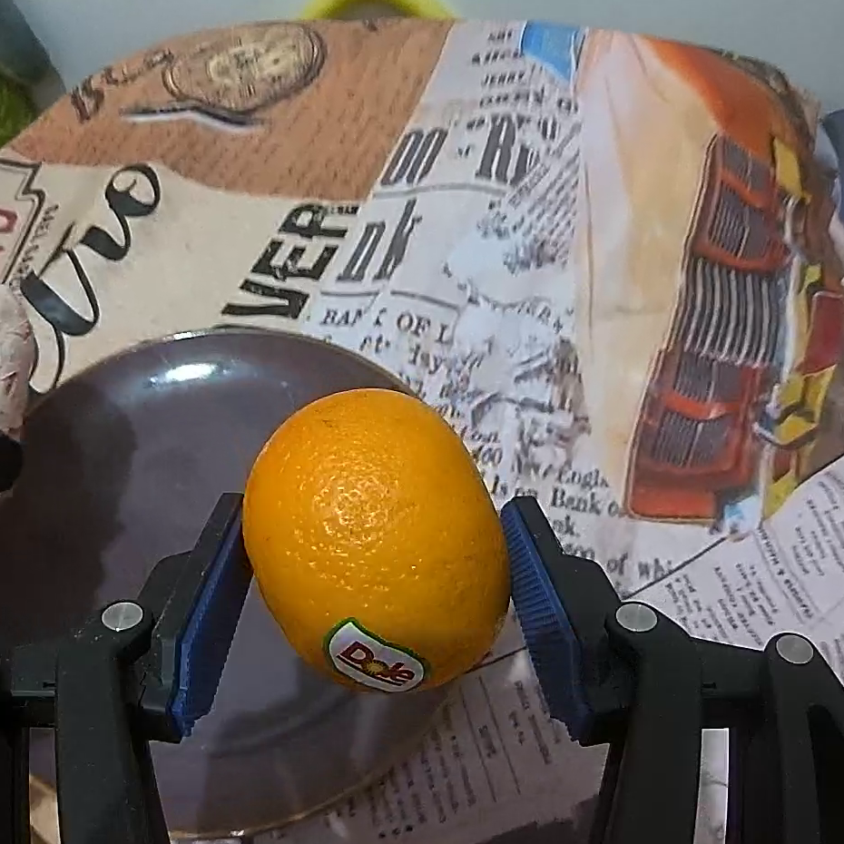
Operator: Width across the orange at 372,531, please. (Unit: meters) Digits only.
Robot: 0.045
Operator: depth of the orange at 372,531
(Unit: meters) Digits only.
Robot: 0.089
